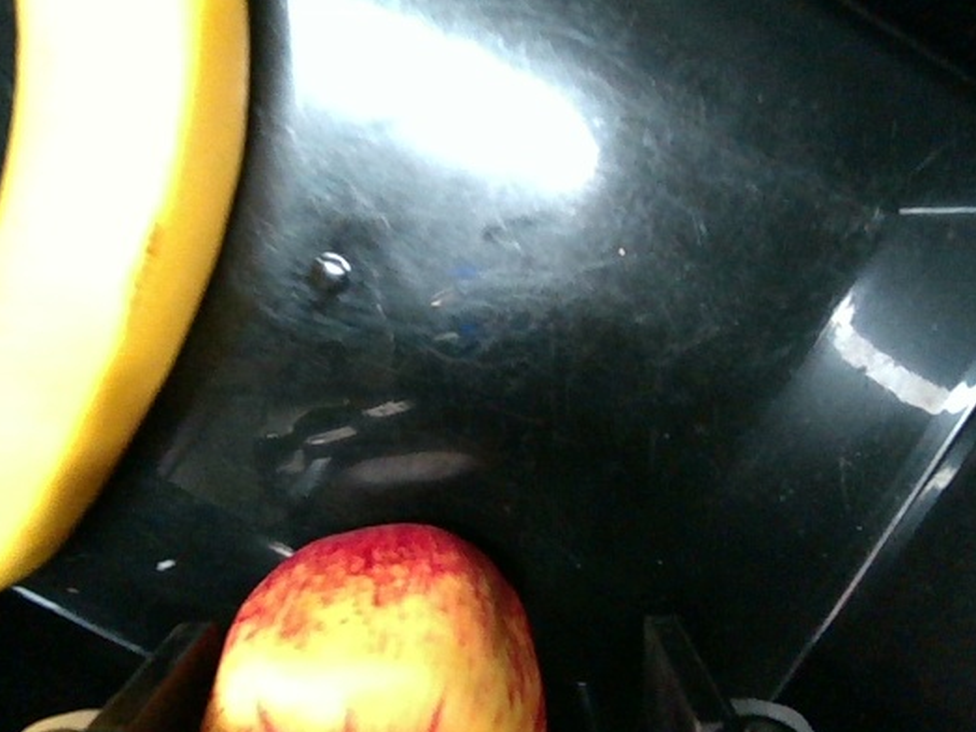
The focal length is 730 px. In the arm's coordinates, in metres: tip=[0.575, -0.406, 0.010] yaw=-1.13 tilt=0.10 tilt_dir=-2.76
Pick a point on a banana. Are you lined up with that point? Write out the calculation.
Banana: pixel (84, 281)
Where the gripper would land: (436, 636)
Offset right in the picture ≈ -0.060 m
Offset up in the picture ≈ 0.083 m
Picture right, in the arm's axes = (cos(yaw), sin(yaw)) = (cos(-1.13), sin(-1.13)) = (0.427, -0.904)
Picture up, in the arm's axes = (-sin(yaw), cos(yaw)) = (0.904, 0.427)
Move = offset right · picture right + offset up · picture up = -0.060 · (0.427, -0.904) + 0.083 · (0.904, 0.427) = (0.049, 0.090) m
Goal = tip + move = (0.575, -0.406) + (0.049, 0.090) = (0.624, -0.316) m
Distance to move = √(0.049² + 0.090²) = 0.102 m
Lined up (within 0.02 m)? 0.102 ≥ 0.02, so no
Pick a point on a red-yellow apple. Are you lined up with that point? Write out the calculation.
Red-yellow apple: pixel (374, 673)
Where the gripper would land: (436, 636)
Offset right in the picture ≈ -0.008 m
Offset up in the picture ≈ 0.017 m (measured in the arm's xy plane; from this camera angle, the point appears below the landing spot)
Picture right, in the arm's axes = (cos(yaw), sin(yaw)) = (cos(-1.13), sin(-1.13)) = (0.427, -0.904)
Picture up, in the arm's axes = (-sin(yaw), cos(yaw)) = (0.904, 0.427)
Move = offset right · picture right + offset up · picture up = -0.008 · (0.427, -0.904) + 0.017 · (0.904, 0.427) = (0.012, 0.014) m
Goal = tip + move = (0.575, -0.406) + (0.012, 0.014) = (0.587, -0.392) m
Distance to move = √(0.012² + 0.014²) = 0.018 m
Lined up (within 0.02 m)? 0.018 < 0.02, so yes
